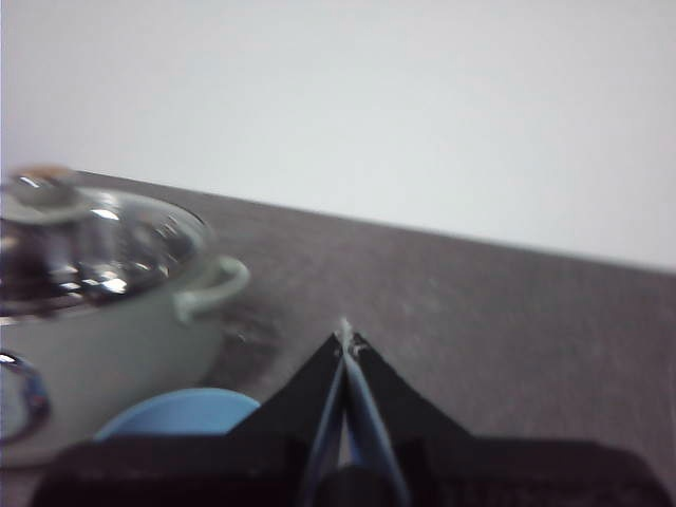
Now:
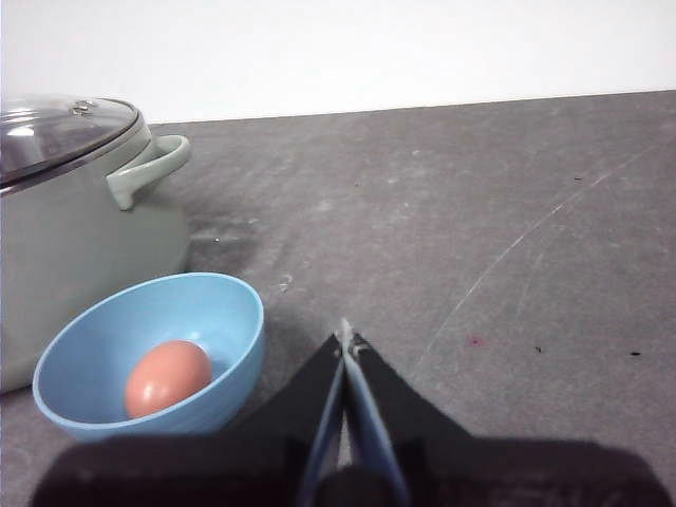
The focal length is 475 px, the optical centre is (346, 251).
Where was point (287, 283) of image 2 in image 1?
hidden
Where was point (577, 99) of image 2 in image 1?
[587, 259]
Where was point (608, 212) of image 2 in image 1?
[597, 393]
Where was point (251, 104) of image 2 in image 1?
[293, 195]
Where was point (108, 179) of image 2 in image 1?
[175, 296]
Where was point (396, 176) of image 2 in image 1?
[412, 305]
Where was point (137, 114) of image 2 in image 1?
[207, 234]
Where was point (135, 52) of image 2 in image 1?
[201, 130]
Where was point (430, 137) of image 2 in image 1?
[448, 269]
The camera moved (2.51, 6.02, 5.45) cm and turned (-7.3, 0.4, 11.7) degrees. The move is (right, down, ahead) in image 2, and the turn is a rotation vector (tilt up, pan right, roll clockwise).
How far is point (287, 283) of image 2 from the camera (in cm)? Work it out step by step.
Same point in image 1: hidden, so can't triangulate
Estimated depth ≈ 39.0 cm
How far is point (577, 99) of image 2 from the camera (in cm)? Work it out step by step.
Same point in image 1: (587, 259)
Lens distortion: small
Without the rotation = (587, 259) rotated by (7.3, -0.4, -11.7) degrees = (576, 149)
Disparity in y = 149 - 99 = 50 px
Pixels from centre = 149 - 251 = -102 px
Depth = (focal length × move down - pixels from centre × move ahead) / disparity = (475 × 6.02 - (-102) × 5.45) / 50 = (2859.5 - (-555.9)) / 50 = 3415.4 / 50 = 68.3 cm
